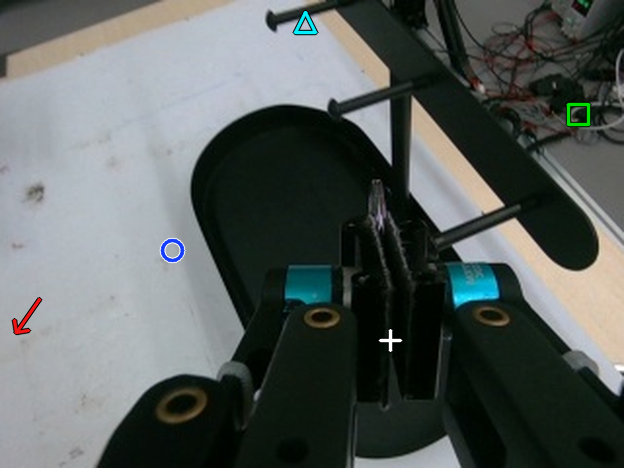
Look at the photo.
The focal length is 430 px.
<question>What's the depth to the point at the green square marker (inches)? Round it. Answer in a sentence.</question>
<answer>The point at the green square marker appears at a camera distance of 48 inches.</answer>
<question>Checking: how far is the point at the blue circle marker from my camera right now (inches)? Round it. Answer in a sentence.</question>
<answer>Relative to the camera, the point at the blue circle marker sits at a depth of 14 inches.</answer>
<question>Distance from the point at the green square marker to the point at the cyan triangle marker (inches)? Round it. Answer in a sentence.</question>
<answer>The segment joining the point at the cyan triangle marker and the point at the green square marker has a length of 44 inches.</answer>
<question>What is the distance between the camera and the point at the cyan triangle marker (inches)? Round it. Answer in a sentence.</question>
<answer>The range from the camera to the point at the cyan triangle marker is 19 inches.</answer>
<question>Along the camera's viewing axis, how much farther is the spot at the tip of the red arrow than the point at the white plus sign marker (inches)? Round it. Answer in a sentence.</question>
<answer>The depth of the spot at the tip of the red arrow exceeds that of the point at the white plus sign marker by 10 inches.</answer>
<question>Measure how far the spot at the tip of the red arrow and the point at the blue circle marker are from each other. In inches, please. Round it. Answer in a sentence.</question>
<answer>The actual distance between the spot at the tip of the red arrow and the point at the blue circle marker is close to 5 inches.</answer>
